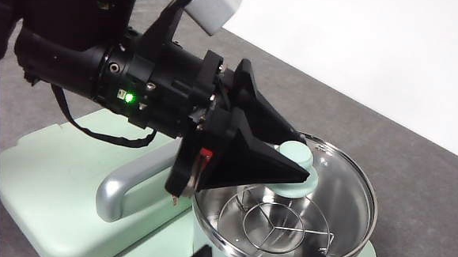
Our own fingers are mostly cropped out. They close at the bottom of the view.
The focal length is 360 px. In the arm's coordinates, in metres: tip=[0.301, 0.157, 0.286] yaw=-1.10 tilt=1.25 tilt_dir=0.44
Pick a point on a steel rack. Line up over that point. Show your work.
Steel rack: pixel (270, 223)
Going straight down, the gripper lands: below the picture
Offset right in the picture: about 0.033 m
Offset up in the picture: about 0.172 m
Picture right, in the arm's axes = (cos(yaw), sin(yaw)) = (cos(-1.10), sin(-1.10)) = (0.454, -0.891)
Picture up, in the arm's axes = (-sin(yaw), cos(yaw)) = (0.891, 0.454)
Move = offset right * picture right + offset up * picture up = 0.033 * (0.454, -0.891) + 0.172 * (0.891, 0.454) = (0.168, 0.049) m
New position = tip + move = (0.301, 0.157) + (0.168, 0.049) = (0.469, 0.206) m
Length of the move = sqrt(0.168^2 + 0.049^2) = 0.175 m
Already lined up (within 0.02 m)? 0.175 >= 0.02, so no
